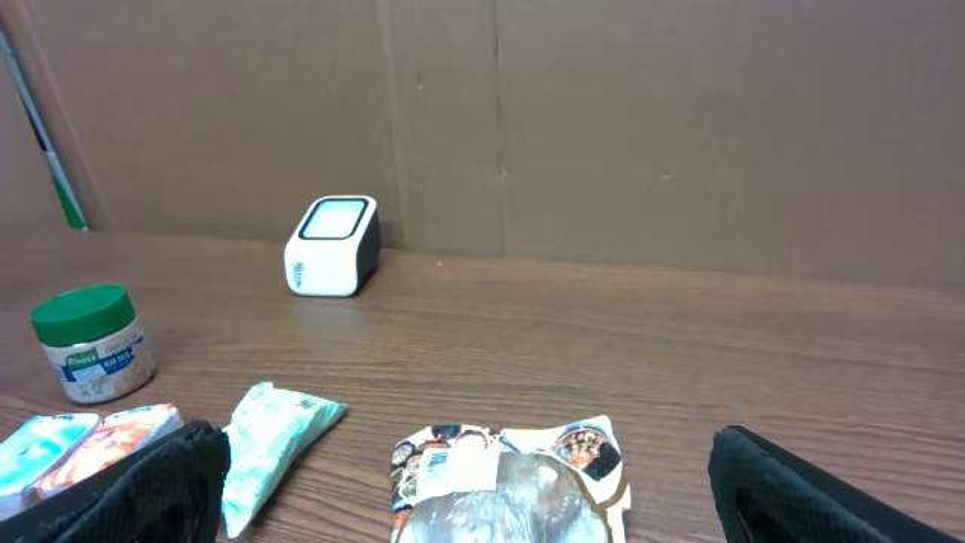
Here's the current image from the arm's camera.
1. The teal packet at x=279, y=417, left or right of the fingertips, and how much in cm?
Roughly 14.3 centimetres left for the teal packet at x=279, y=417.
2. Forward gap along the approach axis between gripper tips and the teal packet at x=279, y=417 in cm?
I'd say 20.0 centimetres.
